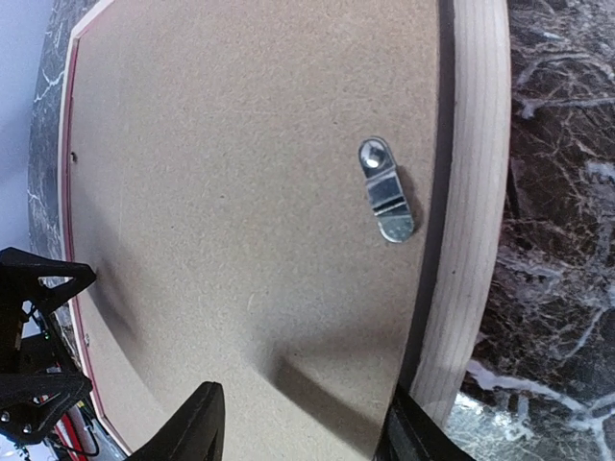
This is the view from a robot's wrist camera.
Input: What's the z-distance of the metal turn clip at column 386, row 202 from the camera, in centimeters?
Output: Approx. 7.7 cm
Input: What depth does the camera see the board at column 240, row 191 at, in centimeters?
Output: Approx. 10.8 cm
Input: Estimate the camera's range to the tan moulding at column 472, row 191. Measure in centimeters.
Output: Approx. 6.7 cm
Input: Give me the depth of point column 182, row 165. Measure in centimeters.
Output: Approx. 13.0 cm
Input: What depth does the camera see point column 463, row 446 at, in centimeters?
Output: Approx. 9.4 cm
Input: what is distance of point column 548, row 17 to the camera
Measure in centimeters.
Output: Approx. 6.3 cm
Input: Find the depth of point column 357, row 194. Measure in centimeters.
Output: Approx. 8.2 cm
